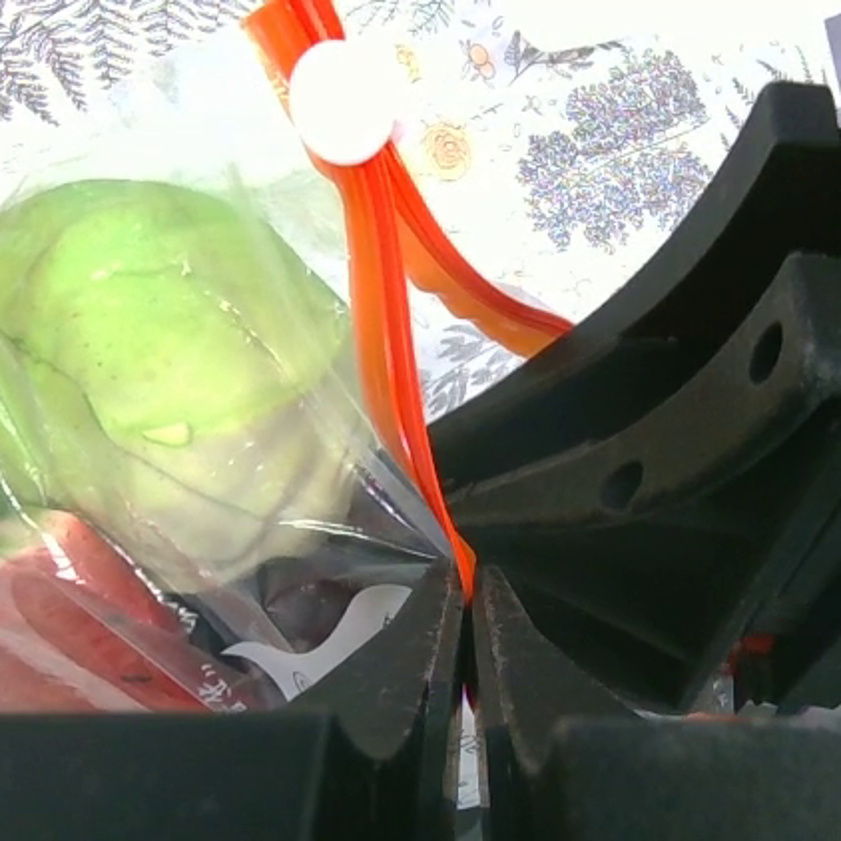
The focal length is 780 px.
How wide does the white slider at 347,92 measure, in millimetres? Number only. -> 15
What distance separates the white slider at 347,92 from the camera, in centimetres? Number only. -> 10.3
